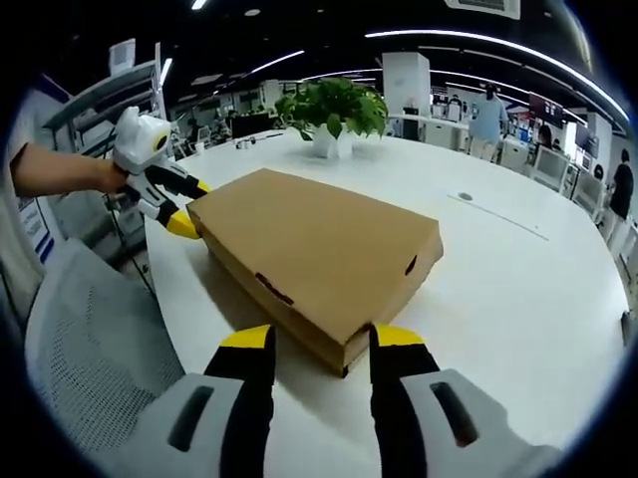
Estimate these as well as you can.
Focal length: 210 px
Input: Which has more distance from the camera: the potted green plant at (335, 115) or the closed brown cardboard shoe box at (319, 249)?
Output: the potted green plant
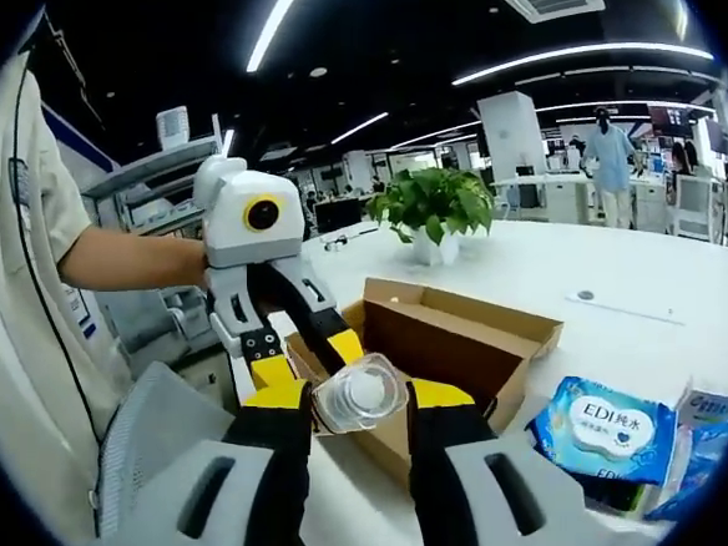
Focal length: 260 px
Input: Which has more distance from the camera: the potted plant at (430, 210) or the point at (408, 363)?
Output: the potted plant at (430, 210)
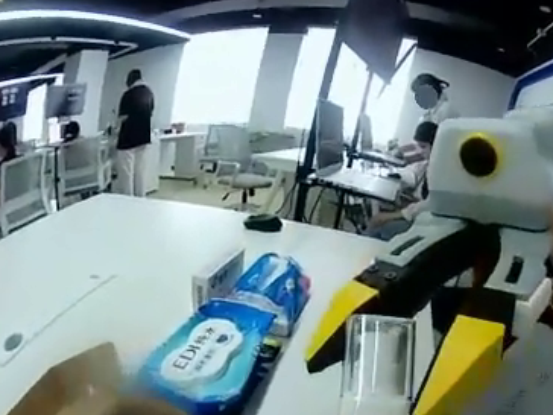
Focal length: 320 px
Input: Which has more distance from the camera: the point at (190, 137) or the small white carton at (218, 272)?
Output: the point at (190, 137)
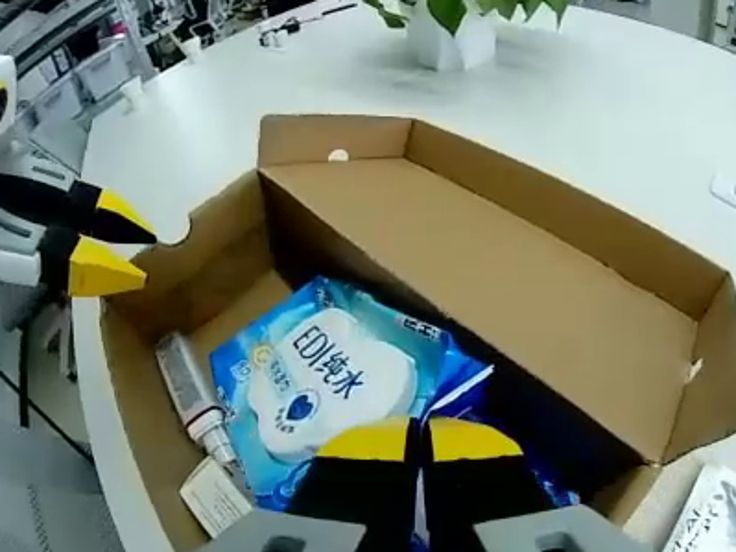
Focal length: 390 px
Input: Which has more distance from the camera: the brown cardboard shoe box at (510, 272) or the point at (183, 23)?
Output: the point at (183, 23)
